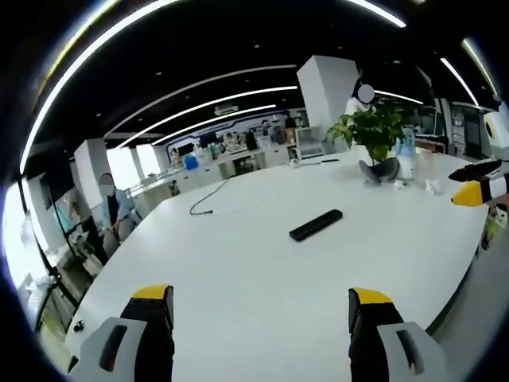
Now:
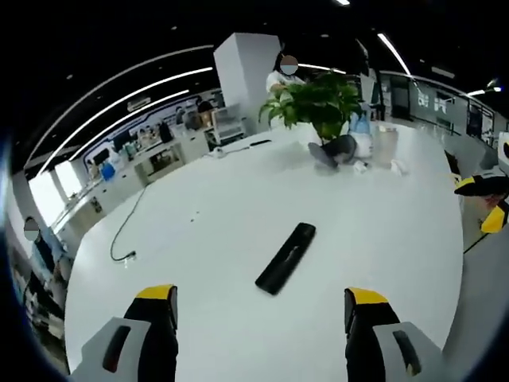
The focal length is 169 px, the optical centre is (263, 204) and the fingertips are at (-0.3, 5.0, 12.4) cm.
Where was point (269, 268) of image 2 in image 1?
[302, 227]
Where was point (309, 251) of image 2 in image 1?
[334, 226]
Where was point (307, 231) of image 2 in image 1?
[336, 214]
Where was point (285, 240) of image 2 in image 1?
[319, 216]
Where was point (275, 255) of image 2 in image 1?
[309, 222]
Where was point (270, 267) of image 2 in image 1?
[302, 227]
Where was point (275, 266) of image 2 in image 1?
[307, 227]
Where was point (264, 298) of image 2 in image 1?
[291, 243]
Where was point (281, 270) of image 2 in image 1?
[310, 230]
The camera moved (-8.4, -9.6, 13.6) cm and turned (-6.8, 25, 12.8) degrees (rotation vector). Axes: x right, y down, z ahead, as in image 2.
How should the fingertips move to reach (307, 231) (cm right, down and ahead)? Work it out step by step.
Same point in image 1: (336, 214)
Lens distortion: too large to triangulate
Depth: about 29.9 cm
Right of the camera: about 8.1 cm
Down from the camera: about 4.8 cm
From the fingertips = (right, down, depth) - fingertips = (8.1, 4.8, 29.9) - (-0.3, 5.0, 12.4) = (8.4, -0.2, 17.5) cm
Between the fingers? no
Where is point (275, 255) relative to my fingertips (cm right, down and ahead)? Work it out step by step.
Same point in image 1: (309, 222)
Lens distortion: small
Corrected for the turn = (309, 222) rotated by (6.8, -25, -12.8) degrees = (235, 199)
Parallax in y = 199 - 255 = -56 px
Pixels from centre = 199 - 204 = -5 px
Depth = (focal length * move down - pixels from centre * move ahead) / parallax = (169 * (-9.6) - (-5) * 13.6) / (-56) = (-1622.4 - (-68)) / (-56) = -1554.4 / (-56) = 27.8 cm
Right of the camera: about 2.1 cm
Down from the camera: about 8.7 cm
From the fingertips = (right, down, depth) - fingertips = (2.1, 8.7, 27.8) - (-0.3, 5.0, 12.4) = (2.4, 3.7, 15.4) cm
Between the fingers? no
